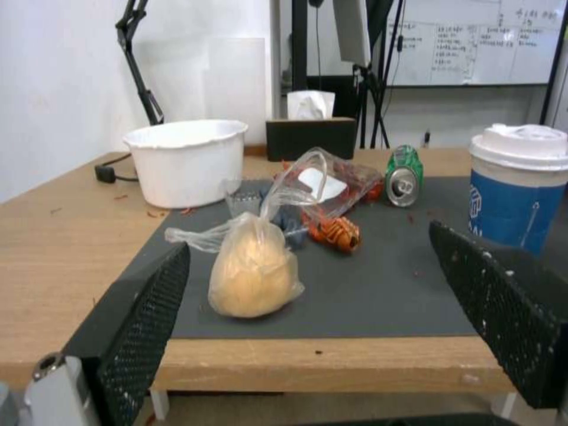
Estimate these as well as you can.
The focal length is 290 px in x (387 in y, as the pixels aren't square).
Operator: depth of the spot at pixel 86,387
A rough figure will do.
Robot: 0.07 m
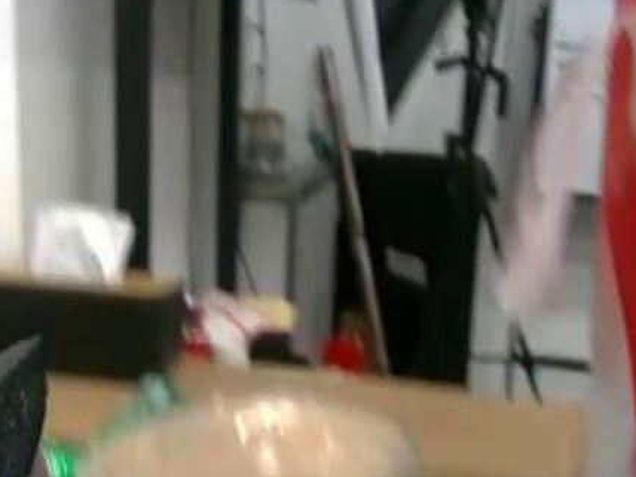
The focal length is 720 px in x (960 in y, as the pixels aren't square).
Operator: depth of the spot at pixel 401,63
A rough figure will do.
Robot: 1.30 m
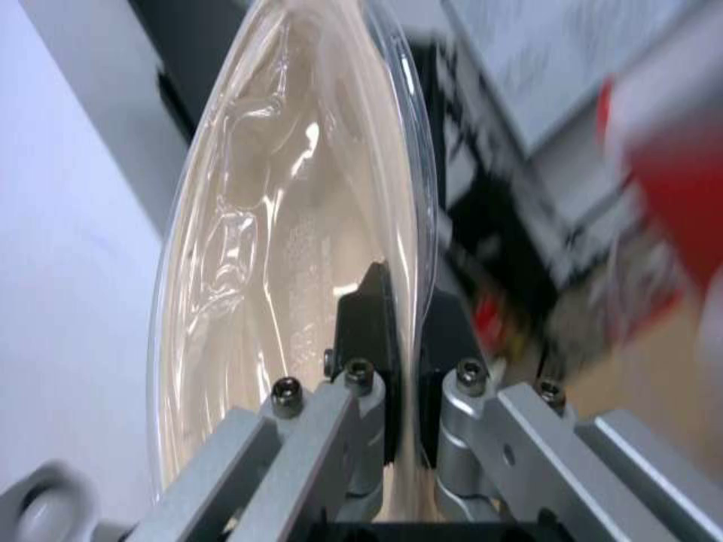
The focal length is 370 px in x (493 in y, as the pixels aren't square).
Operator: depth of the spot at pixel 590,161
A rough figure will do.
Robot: 2.22 m
